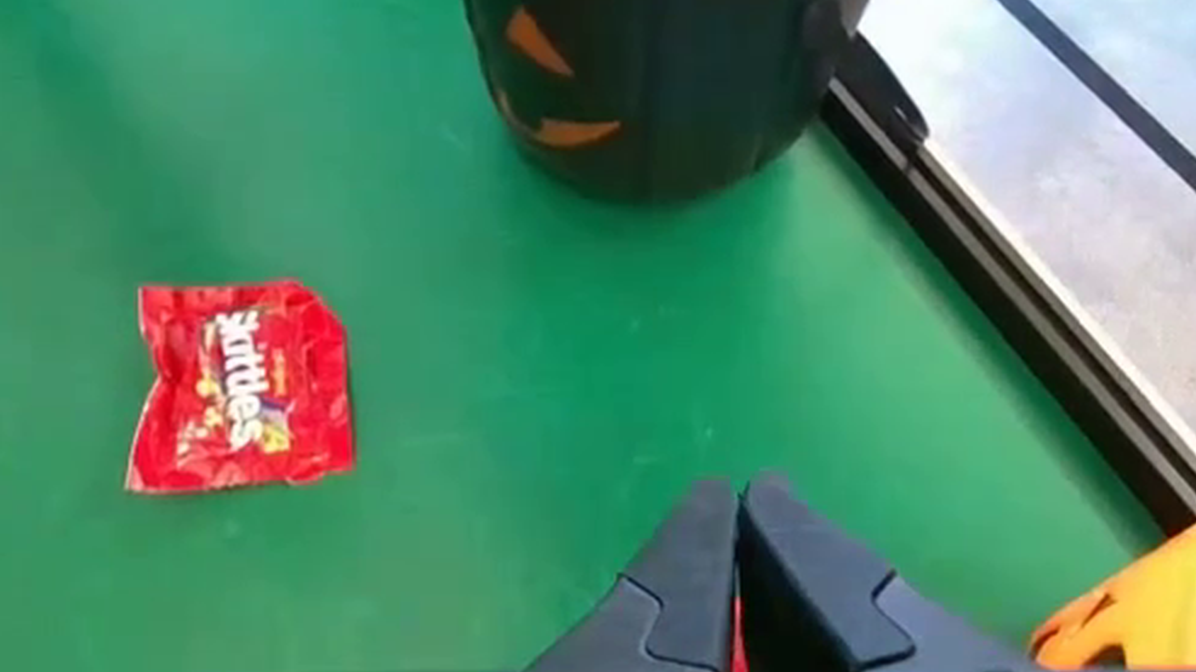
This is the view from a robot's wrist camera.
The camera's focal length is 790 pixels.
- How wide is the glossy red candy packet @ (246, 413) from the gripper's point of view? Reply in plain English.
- Side to side, the width of the glossy red candy packet @ (246, 413) is about 6.8cm.
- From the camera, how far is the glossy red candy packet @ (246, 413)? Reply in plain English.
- From where the picture was taken, the glossy red candy packet @ (246, 413) is about 28.5cm away.
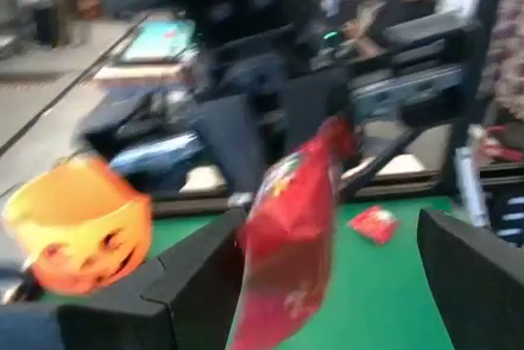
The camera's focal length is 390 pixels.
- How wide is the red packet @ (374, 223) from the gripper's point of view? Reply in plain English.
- Side to side, the width of the red packet @ (374, 223) is about 6.6cm.
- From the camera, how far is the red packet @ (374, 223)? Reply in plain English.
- From where the picture was taken, the red packet @ (374, 223) is about 68.1cm away.
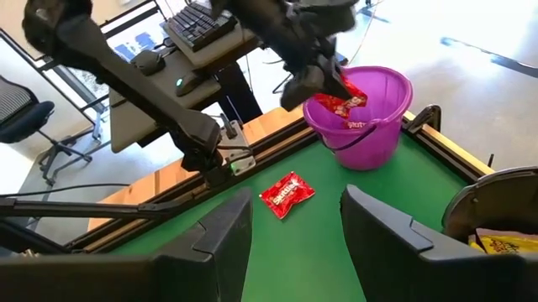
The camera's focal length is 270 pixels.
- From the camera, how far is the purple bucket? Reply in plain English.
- From where the picture was taken, the purple bucket is about 41.4cm away.
